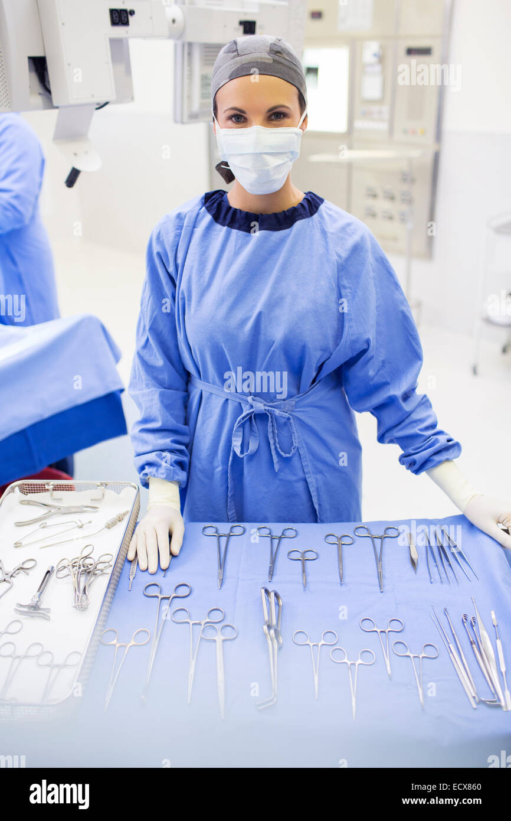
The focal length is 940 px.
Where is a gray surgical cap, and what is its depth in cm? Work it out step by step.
Location: (258, 61)
Edges: (215, 61), (300, 61)
Apparent span = 300 − 215 = 85 px
Real span ≈ 15.2 cm
Depth = focal length × real span / apparent span = 940 × 15.2 / 85 = 168.1 cm
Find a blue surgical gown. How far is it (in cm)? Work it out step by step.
Location: (272, 363)
Edges: (220, 191), (311, 520)
Apparent span = √((311 − 220)² + (520 − 191)²) = 341 px
Real span ≈ 66.3 cm
Depth = focal length × real span / apparent span = 940 × 66.3 / 341 = 182.8 cm
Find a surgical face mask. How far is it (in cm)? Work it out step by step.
Location: (260, 155)
Edges: (220, 155), (298, 153)
Apparent span = √((298 − 220)² + (155 − 153)²) = 78 px
Real span ≈ 14.4 cm
Depth = focal length × real span / apparent span = 940 × 14.4 / 78 = 173.5 cm
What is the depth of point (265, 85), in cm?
166.2
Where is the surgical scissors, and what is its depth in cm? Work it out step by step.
Location: (157, 618)
Edges: (142, 699), (176, 585)
Apparent span = √((176 − 142)² + (699 − 585)²) = 119 px
Real span ≈ 20.3 cm
Depth = focal length × real span / apparent span = 940 × 20.3 / 119 = 160.4 cm
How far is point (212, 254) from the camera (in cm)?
180.0
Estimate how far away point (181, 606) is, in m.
1.61
